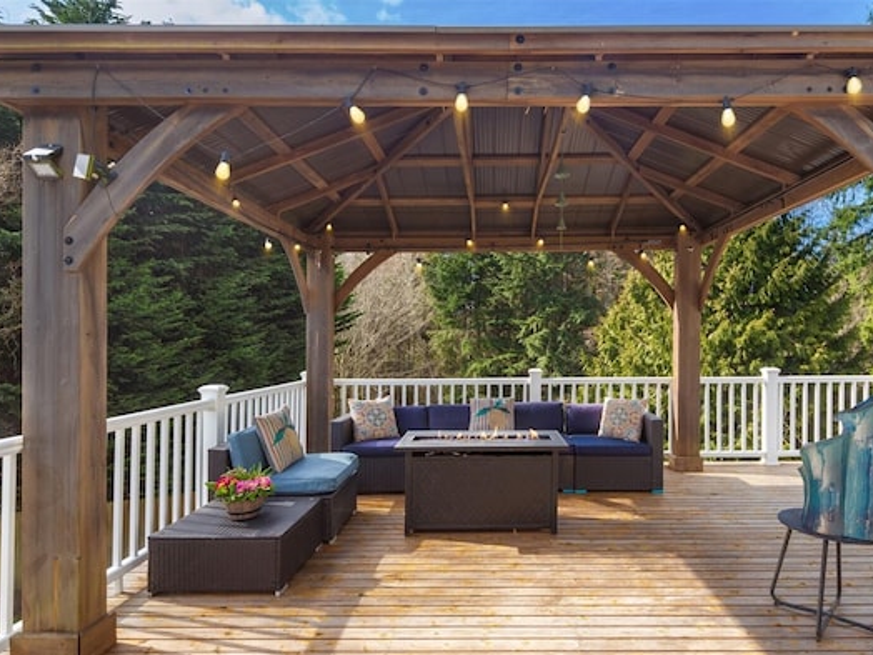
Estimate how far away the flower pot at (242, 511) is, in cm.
372.1
